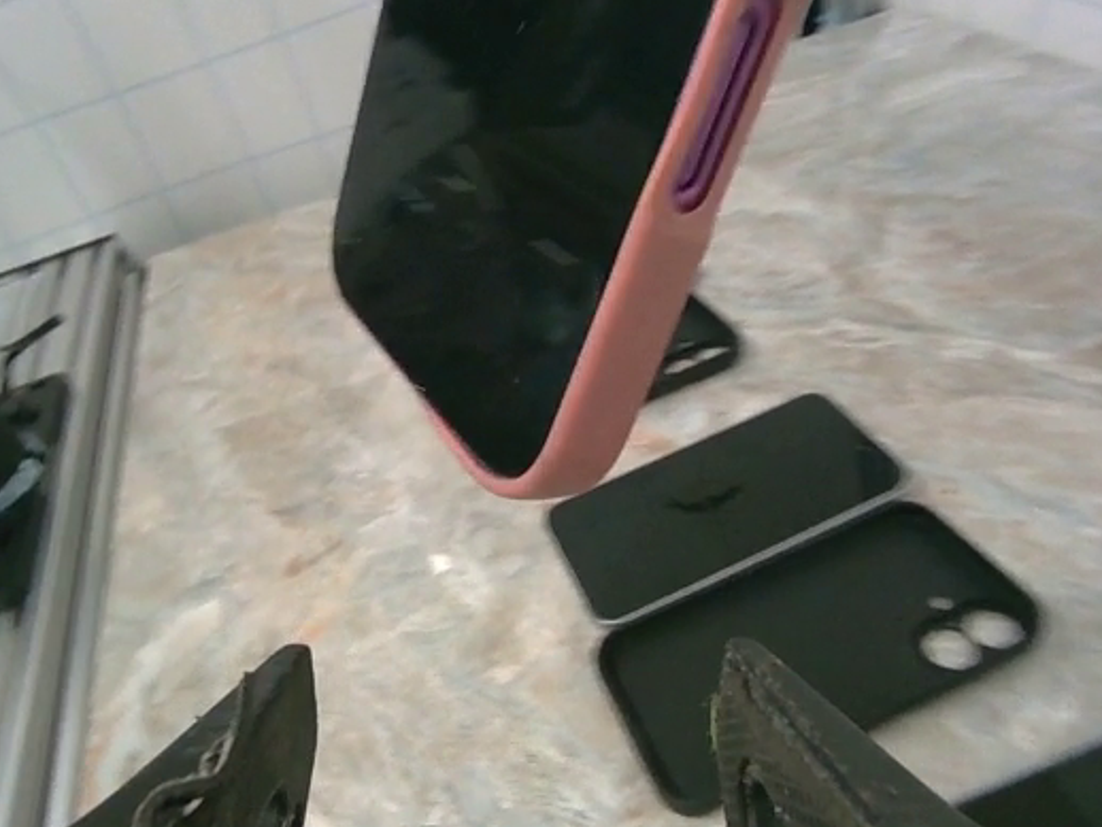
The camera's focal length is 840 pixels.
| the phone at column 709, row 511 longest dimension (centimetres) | 14.3 |
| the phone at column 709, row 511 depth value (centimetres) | 35.5 |
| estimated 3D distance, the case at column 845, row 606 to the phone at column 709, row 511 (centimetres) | 6.7 |
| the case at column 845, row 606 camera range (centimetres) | 31.1 |
